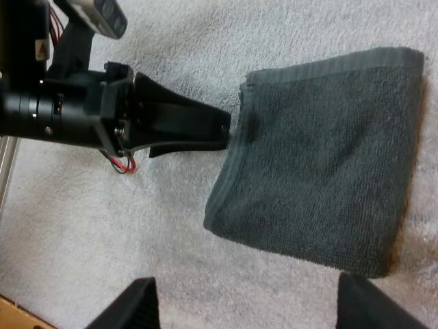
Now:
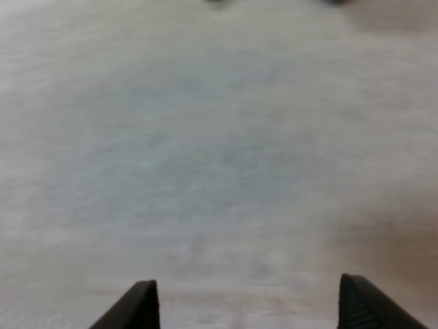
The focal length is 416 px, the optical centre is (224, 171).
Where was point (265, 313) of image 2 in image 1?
out of view
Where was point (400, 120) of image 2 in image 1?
out of view
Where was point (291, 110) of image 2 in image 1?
out of view
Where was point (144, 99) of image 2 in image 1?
out of view
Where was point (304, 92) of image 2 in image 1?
out of view
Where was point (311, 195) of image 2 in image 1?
out of view
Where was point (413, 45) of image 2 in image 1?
out of view
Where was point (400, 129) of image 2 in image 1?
out of view
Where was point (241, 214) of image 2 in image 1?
out of view
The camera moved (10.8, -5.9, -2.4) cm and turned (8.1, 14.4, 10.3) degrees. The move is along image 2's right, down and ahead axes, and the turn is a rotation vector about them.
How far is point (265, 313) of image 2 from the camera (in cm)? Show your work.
Same point in image 1: out of view, so can't triangulate
Depth by eye ≈ 29.1 cm
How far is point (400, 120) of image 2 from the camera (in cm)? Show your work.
Same point in image 1: out of view, so can't triangulate
Depth by eye ≈ 28.8 cm
